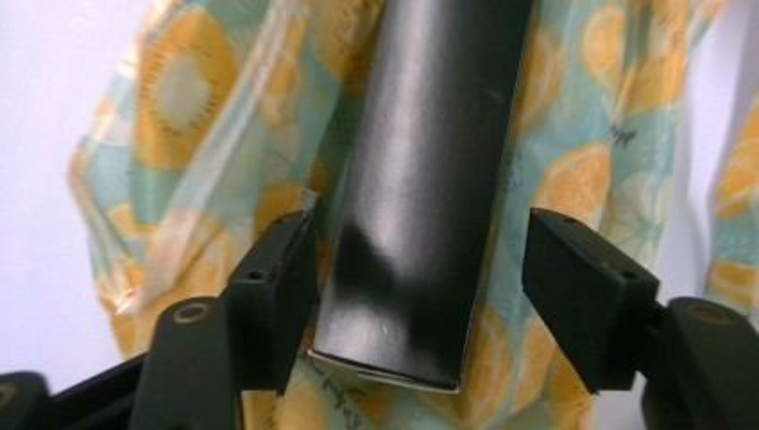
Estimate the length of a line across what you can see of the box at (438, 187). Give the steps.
True span ≈ 4.1 cm
Edge pixels: (350, 170), (494, 198)
Span in the image = sqrt((494 - 350)^2 + (198 - 170)^2) = 147 px
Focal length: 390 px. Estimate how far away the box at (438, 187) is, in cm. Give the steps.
Depth = focal length * true span / span in the image = 390 * 4.1 / 147 = 10.9 cm
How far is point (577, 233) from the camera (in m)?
0.083
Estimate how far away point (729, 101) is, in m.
0.160
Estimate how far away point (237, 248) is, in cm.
10.4
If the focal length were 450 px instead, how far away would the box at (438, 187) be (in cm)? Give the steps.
Depth = focal length * true span / span in the image = 450 * 4.1 / 147 = 12.6 cm
